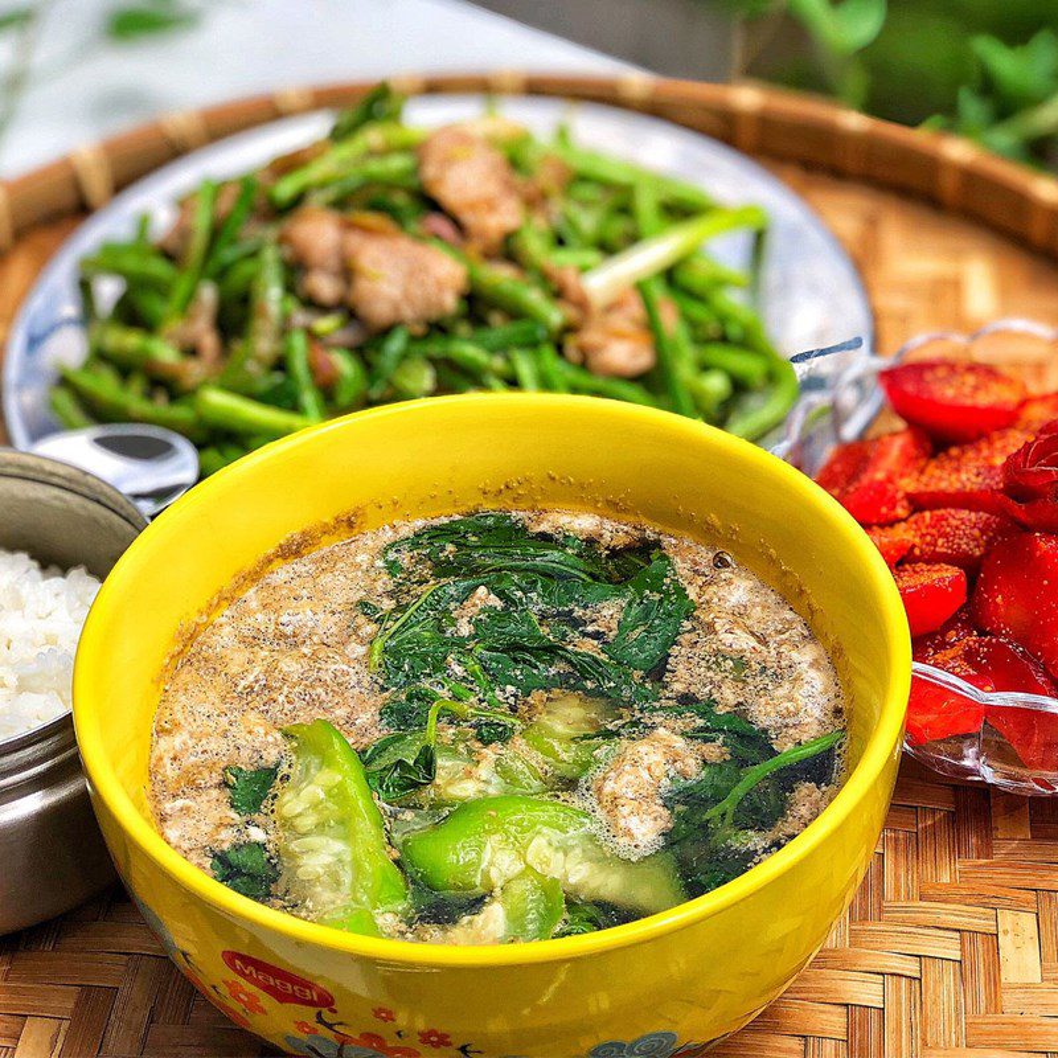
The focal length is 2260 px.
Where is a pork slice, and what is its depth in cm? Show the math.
Location: (472, 185)
Endpoints: (434, 132), (507, 234)
Size in pixels = √((507 − 434)² + (234 − 132)²) = 125 px
Real size ≈ 3.5 cm
Depth = focal length × real size ÷ size in pixels = 2260 × 3.5 ÷ 125 = 63.3 cm
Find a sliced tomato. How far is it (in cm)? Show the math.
Location: (952, 397)
Endpoints: (882, 388), (1020, 406)
Size in pixels = √((1020 − 882)² + (406 − 388)²) = 139 px
Real size ≈ 3.2 cm
Depth = focal length × real size ÷ size in pixels = 2260 × 3.2 ÷ 139 = 52.0 cm
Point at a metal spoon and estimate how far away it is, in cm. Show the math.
Location: (130, 460)
Endpoints: (41, 438), (197, 478)
Size in pixels = √((197 − 41)² + (478 − 438)²) = 161 px
Real size ≈ 4.2 cm
Depth = focal length × real size ÷ size in pixels = 2260 × 4.2 ÷ 161 = 59.0 cm
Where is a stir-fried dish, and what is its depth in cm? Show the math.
Location: (422, 287)
Endpoints: (89, 308), (755, 266)
Size in pixels = √((755 − 89)² + (308 − 266)²) = 667 px
Real size ≈ 18.7 cm
Depth = focal length × real size ÷ size in pixels = 2260 × 18.7 ÷ 667 = 63.4 cm
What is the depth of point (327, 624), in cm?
47.2
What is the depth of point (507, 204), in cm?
64.0
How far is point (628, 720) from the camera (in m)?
0.449
